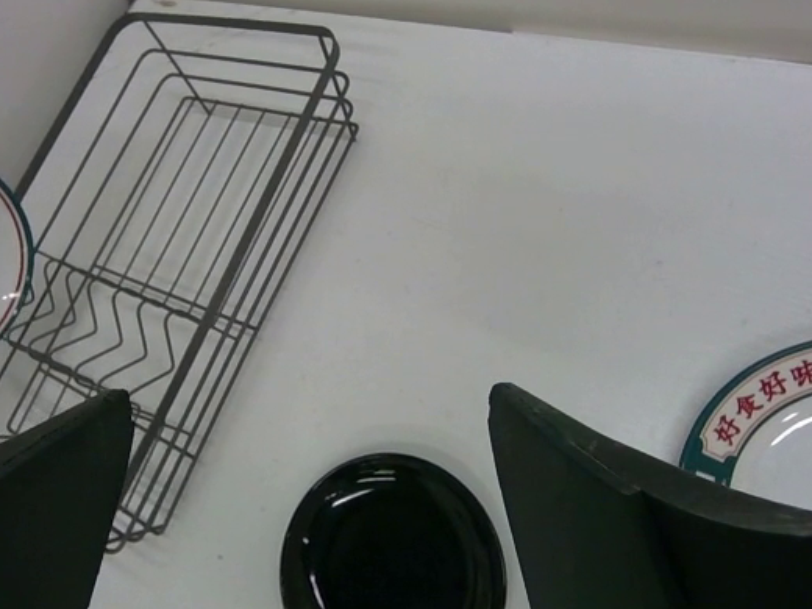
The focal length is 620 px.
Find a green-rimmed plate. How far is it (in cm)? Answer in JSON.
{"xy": [756, 441], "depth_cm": 34.7}
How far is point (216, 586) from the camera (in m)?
0.449
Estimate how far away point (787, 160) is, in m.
0.391
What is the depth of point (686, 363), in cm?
37.5
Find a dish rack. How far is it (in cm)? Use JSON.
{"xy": [180, 175], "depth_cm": 60.4}
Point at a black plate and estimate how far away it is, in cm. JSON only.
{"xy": [392, 569], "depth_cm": 39.6}
